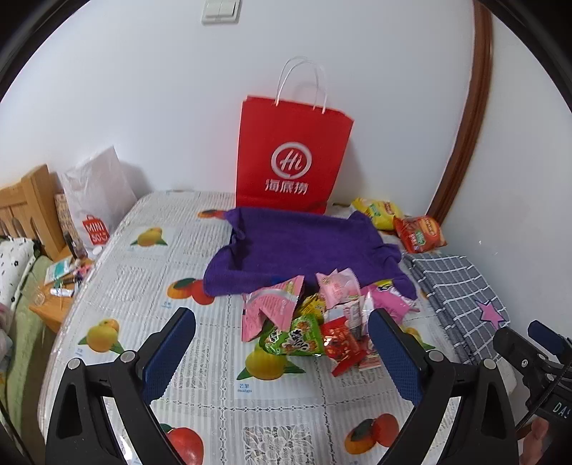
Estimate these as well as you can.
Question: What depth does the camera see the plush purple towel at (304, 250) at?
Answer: Approximately 445 mm

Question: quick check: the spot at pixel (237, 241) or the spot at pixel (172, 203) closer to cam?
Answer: The spot at pixel (237, 241)

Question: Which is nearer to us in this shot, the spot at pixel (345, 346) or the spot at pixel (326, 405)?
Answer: The spot at pixel (326, 405)

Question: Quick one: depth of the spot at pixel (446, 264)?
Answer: Approximately 453 mm

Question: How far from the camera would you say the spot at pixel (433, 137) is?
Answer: Approximately 513 mm

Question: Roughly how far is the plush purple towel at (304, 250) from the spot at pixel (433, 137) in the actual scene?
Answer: Approximately 575 mm

